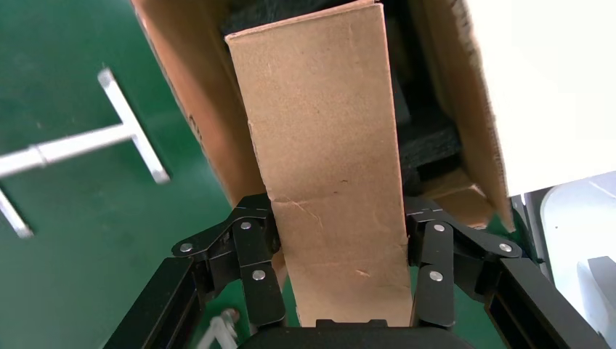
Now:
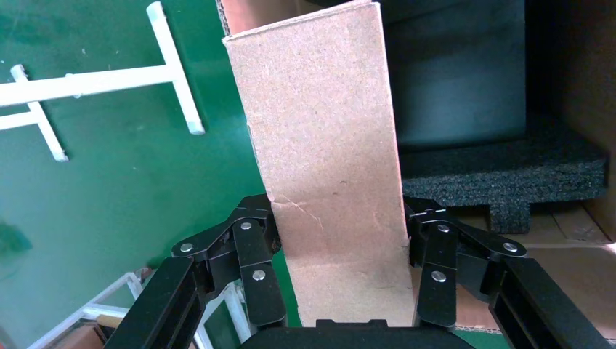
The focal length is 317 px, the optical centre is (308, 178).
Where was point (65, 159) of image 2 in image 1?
[29, 234]
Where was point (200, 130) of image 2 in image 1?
[165, 178]
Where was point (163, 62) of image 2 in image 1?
[120, 121]
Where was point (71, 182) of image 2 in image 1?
[37, 256]
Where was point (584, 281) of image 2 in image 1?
[453, 211]
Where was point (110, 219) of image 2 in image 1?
[84, 286]
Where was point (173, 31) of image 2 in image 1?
[124, 93]
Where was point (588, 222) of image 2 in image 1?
[462, 175]
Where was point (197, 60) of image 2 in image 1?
[152, 116]
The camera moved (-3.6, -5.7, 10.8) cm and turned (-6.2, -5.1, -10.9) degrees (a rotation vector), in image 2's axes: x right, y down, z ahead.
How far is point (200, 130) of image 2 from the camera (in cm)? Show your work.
Same point in image 1: (165, 178)
Lens distortion: small
Without the rotation = (165, 178) rotated by (6.2, 5.1, 10.9) degrees = (202, 121)
Disparity in y = 121 - 130 = -9 px, too small to triangulate
Depth by eye ~ 115.1 cm
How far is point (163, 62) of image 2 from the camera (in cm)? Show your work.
Same point in image 1: (120, 121)
Lens distortion: small
Without the rotation = (120, 121) rotated by (6.2, 5.1, 10.9) degrees = (168, 57)
Disparity in x = 168 - 163 = 5 px, too small to triangulate
Depth by eye ~ 107.9 cm
